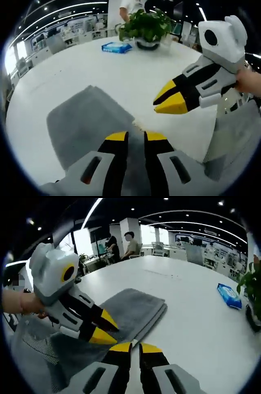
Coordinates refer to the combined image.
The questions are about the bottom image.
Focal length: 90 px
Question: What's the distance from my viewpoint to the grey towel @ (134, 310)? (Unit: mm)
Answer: roughly 245 millimeters

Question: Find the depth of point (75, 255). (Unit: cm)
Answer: roughly 8.6 centimeters

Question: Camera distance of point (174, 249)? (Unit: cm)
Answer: roughly 217.8 centimeters

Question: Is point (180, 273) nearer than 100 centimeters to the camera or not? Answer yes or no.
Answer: yes

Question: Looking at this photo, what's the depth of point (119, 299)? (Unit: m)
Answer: roughly 0.288 meters

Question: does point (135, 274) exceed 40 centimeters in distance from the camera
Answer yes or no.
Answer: yes

